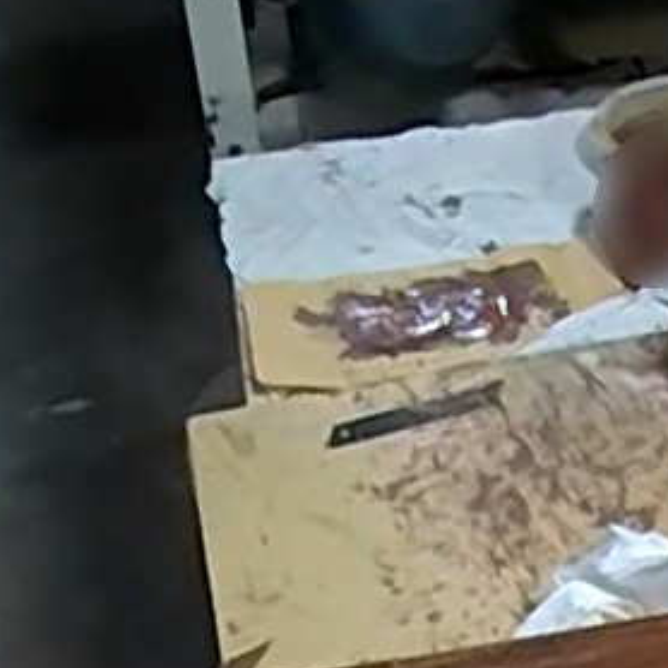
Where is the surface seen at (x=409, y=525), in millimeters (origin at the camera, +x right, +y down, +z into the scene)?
(38, 96, 713)

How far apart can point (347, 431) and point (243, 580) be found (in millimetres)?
111

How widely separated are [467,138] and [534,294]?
200 millimetres

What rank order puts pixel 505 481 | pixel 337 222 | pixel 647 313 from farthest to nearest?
pixel 337 222 → pixel 647 313 → pixel 505 481

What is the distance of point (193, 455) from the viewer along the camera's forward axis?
768 millimetres

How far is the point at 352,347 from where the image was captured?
0.840m

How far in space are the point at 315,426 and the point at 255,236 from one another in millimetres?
228

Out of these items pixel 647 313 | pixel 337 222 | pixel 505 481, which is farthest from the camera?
pixel 337 222

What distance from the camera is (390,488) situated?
2.383ft

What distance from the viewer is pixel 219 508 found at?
72.7cm

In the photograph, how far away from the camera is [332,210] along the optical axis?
96.9 cm

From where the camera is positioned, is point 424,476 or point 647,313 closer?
point 424,476

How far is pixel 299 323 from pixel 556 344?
16.1 centimetres

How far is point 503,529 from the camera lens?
2.318 feet

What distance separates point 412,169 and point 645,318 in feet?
0.814

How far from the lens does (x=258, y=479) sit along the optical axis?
0.741 meters

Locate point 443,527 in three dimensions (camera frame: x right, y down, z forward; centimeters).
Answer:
(5.5, 9.7, 71.1)

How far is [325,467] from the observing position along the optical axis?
74.3 cm

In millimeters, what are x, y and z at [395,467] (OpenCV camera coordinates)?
(32, 69, 737)

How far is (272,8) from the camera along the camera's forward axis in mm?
1770

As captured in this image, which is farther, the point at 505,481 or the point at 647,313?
the point at 647,313

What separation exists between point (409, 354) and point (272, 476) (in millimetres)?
132

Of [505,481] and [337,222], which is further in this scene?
[337,222]
